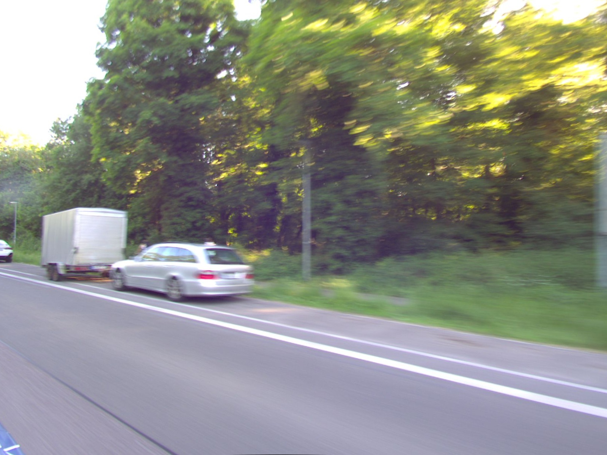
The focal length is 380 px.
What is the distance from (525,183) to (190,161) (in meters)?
17.9

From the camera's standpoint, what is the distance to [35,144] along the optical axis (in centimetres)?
5315

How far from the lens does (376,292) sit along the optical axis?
40.2 ft

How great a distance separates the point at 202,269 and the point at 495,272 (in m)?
8.81

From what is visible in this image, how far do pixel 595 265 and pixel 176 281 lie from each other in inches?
428

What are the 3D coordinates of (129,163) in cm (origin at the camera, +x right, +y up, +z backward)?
(-973, 345, -2060)

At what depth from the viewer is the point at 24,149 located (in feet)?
158

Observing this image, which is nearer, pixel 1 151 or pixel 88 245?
pixel 88 245

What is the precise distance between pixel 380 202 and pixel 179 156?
1365cm

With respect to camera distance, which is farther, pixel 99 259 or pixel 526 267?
pixel 99 259

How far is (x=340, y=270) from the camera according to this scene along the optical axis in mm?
15878

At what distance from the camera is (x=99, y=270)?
13.0 m

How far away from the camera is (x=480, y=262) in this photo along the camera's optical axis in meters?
12.1

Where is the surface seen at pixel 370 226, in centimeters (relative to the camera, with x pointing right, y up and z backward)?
(266, 2, -1542)

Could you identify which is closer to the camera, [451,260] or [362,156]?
[451,260]

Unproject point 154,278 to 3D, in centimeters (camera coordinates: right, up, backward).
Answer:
(-386, -129, -959)

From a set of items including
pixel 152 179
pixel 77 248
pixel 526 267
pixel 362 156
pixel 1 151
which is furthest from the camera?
pixel 1 151

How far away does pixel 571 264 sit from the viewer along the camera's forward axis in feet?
35.6

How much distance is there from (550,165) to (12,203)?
50516 mm

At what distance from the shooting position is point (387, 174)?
15520 mm

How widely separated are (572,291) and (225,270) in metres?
8.85

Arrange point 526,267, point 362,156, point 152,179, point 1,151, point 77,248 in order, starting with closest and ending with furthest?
point 526,267 < point 77,248 < point 362,156 < point 152,179 < point 1,151

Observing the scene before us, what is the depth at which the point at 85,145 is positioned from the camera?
1201 inches
